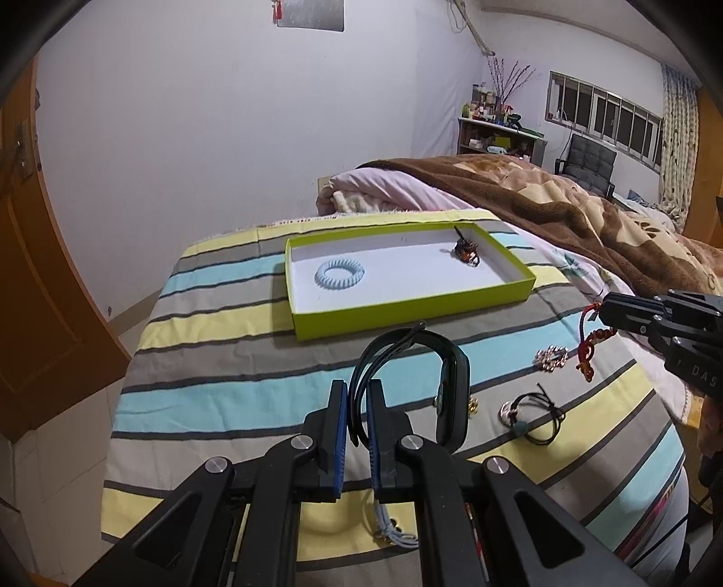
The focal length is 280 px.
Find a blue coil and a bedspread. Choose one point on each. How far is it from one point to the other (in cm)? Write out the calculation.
Blue coil: at (352, 266), depth ≈ 33.4 cm
Bedspread: at (219, 378), depth ≈ 22.1 cm
Gap in the image plane ≈ 16.4 cm
Depth gap = 33.4 − 22.1 = 11.3 cm
Distance = √(gap in the image plane² + depth gap²) = √(16.4² + 11.3²) = 19.9 cm
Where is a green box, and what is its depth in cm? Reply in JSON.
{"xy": [360, 316], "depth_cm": 24.8}
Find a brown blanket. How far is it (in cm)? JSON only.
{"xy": [536, 198], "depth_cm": 64.7}
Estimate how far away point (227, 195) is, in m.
1.074
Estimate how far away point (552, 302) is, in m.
0.293
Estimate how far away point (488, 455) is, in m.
0.172
